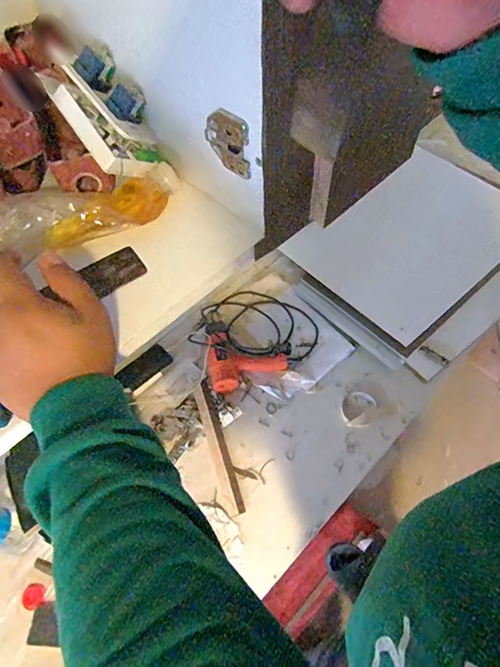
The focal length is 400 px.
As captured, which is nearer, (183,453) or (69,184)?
(69,184)

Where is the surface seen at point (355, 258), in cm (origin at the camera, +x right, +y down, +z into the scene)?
(25.8, -18.3, 98.4)

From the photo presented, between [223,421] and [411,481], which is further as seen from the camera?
[411,481]

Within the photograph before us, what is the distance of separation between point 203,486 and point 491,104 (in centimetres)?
81.1

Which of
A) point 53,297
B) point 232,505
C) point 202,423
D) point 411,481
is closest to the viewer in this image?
point 53,297

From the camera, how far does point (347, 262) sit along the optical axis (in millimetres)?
995

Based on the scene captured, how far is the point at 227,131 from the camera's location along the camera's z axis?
333 millimetres

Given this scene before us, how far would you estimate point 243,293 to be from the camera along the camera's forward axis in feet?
3.630

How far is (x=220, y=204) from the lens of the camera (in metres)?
0.423

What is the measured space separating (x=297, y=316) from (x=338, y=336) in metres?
0.120

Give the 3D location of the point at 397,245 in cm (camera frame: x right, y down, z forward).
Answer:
(34.1, -20.5, 93.4)

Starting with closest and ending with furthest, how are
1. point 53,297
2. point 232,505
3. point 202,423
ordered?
point 53,297
point 232,505
point 202,423

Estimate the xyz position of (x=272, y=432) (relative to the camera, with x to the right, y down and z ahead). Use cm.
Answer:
(5.1, 22.8, 92.6)

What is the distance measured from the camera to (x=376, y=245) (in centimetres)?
95.1

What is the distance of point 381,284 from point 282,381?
334mm

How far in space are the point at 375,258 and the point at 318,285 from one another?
175 mm

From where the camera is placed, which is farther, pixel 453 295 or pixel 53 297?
pixel 453 295

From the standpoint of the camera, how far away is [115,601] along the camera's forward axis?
0.196 metres

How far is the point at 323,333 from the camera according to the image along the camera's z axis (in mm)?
1049

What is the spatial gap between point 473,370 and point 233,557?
1.694 metres

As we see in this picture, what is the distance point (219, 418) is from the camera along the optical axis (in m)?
0.924

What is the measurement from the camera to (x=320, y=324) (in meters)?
1.058

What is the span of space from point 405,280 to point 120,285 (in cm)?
76.2
